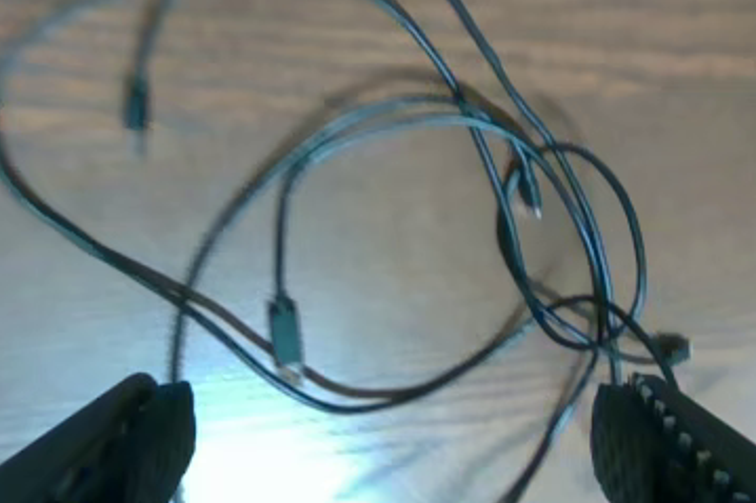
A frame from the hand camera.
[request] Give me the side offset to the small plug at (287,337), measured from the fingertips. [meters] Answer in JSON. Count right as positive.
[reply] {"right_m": -0.055}
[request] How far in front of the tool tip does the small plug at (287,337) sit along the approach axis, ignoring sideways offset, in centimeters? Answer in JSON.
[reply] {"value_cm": 20.4}
